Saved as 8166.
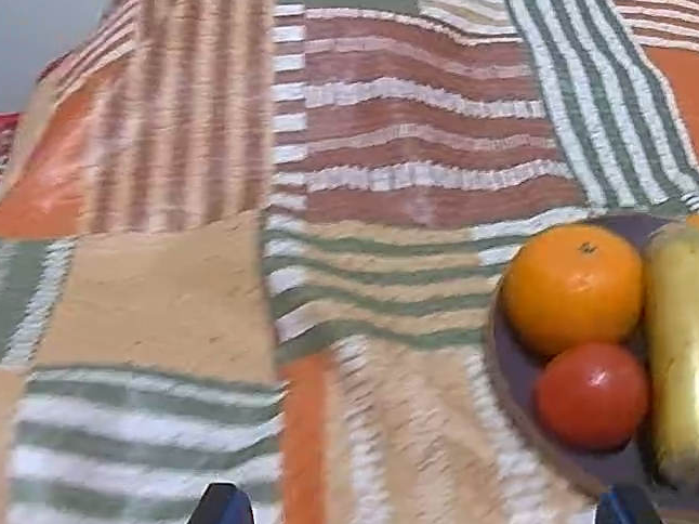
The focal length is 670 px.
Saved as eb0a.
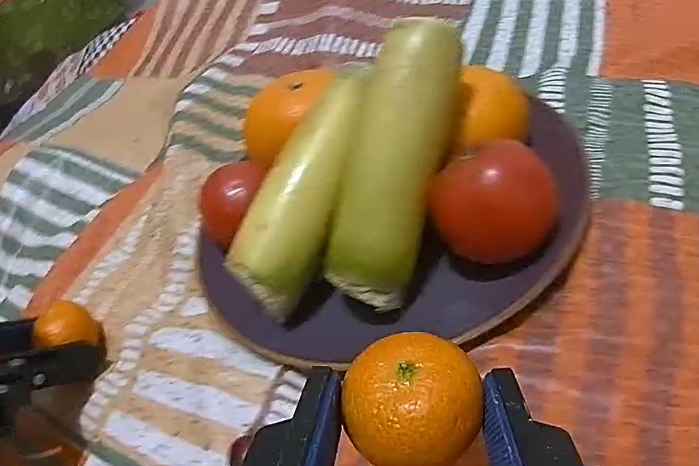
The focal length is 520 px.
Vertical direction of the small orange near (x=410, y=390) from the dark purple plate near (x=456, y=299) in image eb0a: down
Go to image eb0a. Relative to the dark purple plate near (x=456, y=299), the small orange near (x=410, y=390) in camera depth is closer.
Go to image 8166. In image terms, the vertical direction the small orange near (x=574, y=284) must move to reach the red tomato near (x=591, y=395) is down.
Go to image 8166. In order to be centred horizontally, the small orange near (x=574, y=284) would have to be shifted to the left.
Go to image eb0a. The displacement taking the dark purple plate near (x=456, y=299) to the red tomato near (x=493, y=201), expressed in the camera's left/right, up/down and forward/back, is 0.5 in right, 1.4 in up and 0.6 in back.
